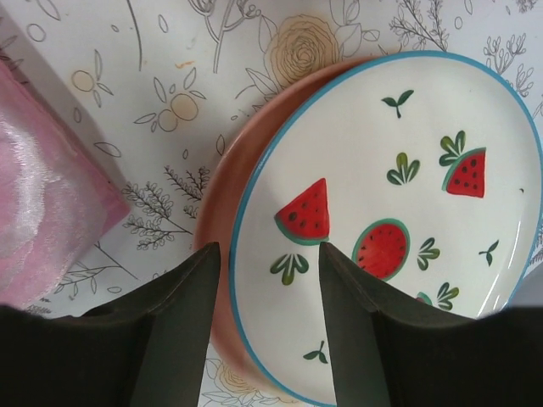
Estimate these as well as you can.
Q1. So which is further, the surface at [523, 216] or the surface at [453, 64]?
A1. The surface at [523, 216].

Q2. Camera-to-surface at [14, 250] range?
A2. 12.5 centimetres, roughly.

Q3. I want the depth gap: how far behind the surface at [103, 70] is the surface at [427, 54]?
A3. 2.7 centimetres farther.

